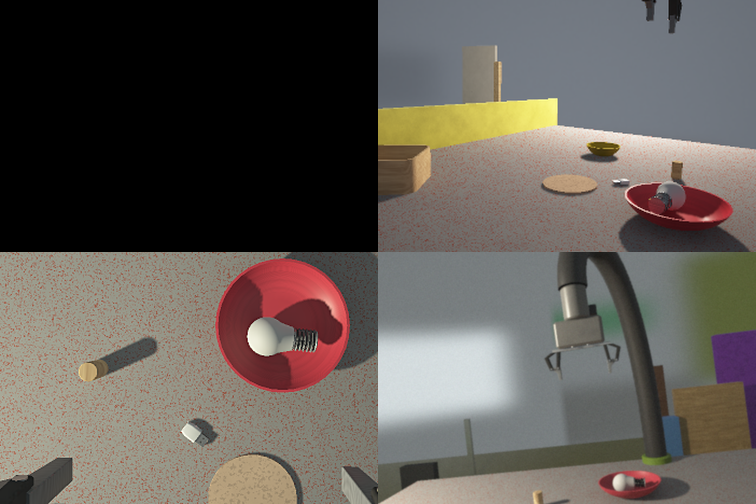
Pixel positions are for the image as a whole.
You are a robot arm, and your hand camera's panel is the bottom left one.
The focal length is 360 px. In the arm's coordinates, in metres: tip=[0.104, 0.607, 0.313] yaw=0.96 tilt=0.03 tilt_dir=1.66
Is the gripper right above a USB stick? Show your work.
USB stick: pixel (195, 434)
Spot straight below the gripper: (219, 378)
Gap right in the picture ≈ -0.026 m
Gap up in the picture ≈ -0.064 m
Picture right, in the arm's axes = (cos(yaw), sin(yaw)) = (cos(0.96), sin(0.96)) = (0.574, 0.819)
Picture up, in the arm's axes = (-sin(yaw), cos(yaw)) = (-0.819, 0.574)
Move = gap right × picture right + gap up × picture up = -0.026 × (0.574, 0.819) + (-0.064) × (-0.819, 0.574) = (0.037, -0.058) m
Goal = tip + move = (0.104, 0.607) + (0.037, -0.058) = (0.141, 0.549) m
Distance to move = √(0.037² + (-0.058)²) = 0.069 m
Lined up (within 0.02 m)? 0.069 ≥ 0.02, so no
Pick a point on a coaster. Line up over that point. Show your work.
Coaster: pixel (252, 496)
Spot straight below the gripper: (219, 378)
Gap right in the picture ≈ 0.041 m
Gap up in the picture ≈ -0.136 m
Picture right, in the arm's axes = (cos(yaw), sin(yaw)) = (cos(0.96), sin(0.96)) = (0.574, 0.819)
Picture up, in the arm's axes = (-sin(yaw), cos(yaw)) = (-0.819, 0.574)
Move = gap right × picture right + gap up × picture up = 0.041 × (0.574, 0.819) + (-0.136) × (-0.819, 0.574) = (0.135, -0.044) m
Goal = tip + move = (0.104, 0.607) + (0.135, -0.044) = (0.239, 0.563) m
Distance to move = √(0.135² + (-0.044)²) = 0.142 m
Lined up to begin with (within 0.02 m)? 0.142 ≥ 0.02, so no
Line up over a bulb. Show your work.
Bulb: pixel (279, 337)
Spot straight below the gripper: (219, 378)
Gap right in the picture ≈ 0.063 m
Gap up in the picture ≈ 0.051 m
Picture right, in the arm's axes = (cos(yaw), sin(yaw)) = (cos(0.96), sin(0.96)) = (0.574, 0.819)
Picture up, in the arm's axes = (-sin(yaw), cos(yaw)) = (-0.819, 0.574)
Move = gap right × picture right + gap up × picture up = 0.063 × (0.574, 0.819) + 0.051 × (-0.819, 0.574) = (-0.006, 0.081) m
Goal = tip + move = (0.104, 0.607) + (-0.006, 0.081) = (0.098, 0.688) m
Distance to move = √((-0.006)² + 0.081²) = 0.081 m
Lined up to begin with (within 0.02 m)? 0.081 ≥ 0.02, so no
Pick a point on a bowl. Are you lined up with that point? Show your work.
Bowl: pixel (291, 305)
Spot straight below the gripper: (219, 378)
Gap right in the picture ≈ 0.083 m
Gap up in the picture ≈ 0.087 m
Picture right, in the arm's axes = (cos(yaw), sin(yaw)) = (cos(0.96), sin(0.96)) = (0.574, 0.819)
Picture up, in the arm's axes = (-sin(yaw), cos(yaw)) = (-0.819, 0.574)
Move = gap right × picture right + gap up × picture up = 0.083 × (0.574, 0.819) + 0.087 × (-0.819, 0.574) = (-0.024, 0.118) m
Goal = tip + move = (0.104, 0.607) + (-0.024, 0.118) = (0.080, 0.725) m
Distance to move = √((-0.024)² + 0.118²) = 0.120 m
Lined up (within 0.02 m)? 0.120 ≥ 0.02, so no
